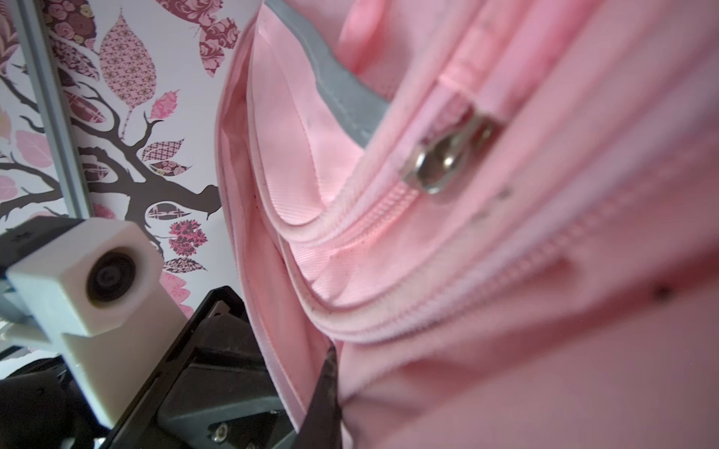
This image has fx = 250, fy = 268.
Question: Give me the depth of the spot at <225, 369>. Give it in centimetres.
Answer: Roughly 11.5 centimetres.

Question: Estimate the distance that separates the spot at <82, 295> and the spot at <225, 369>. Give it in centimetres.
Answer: Just about 6.0 centimetres.

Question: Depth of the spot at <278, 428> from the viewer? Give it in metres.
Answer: I'd estimate 0.125 metres.

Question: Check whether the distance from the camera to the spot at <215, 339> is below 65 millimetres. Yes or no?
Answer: No

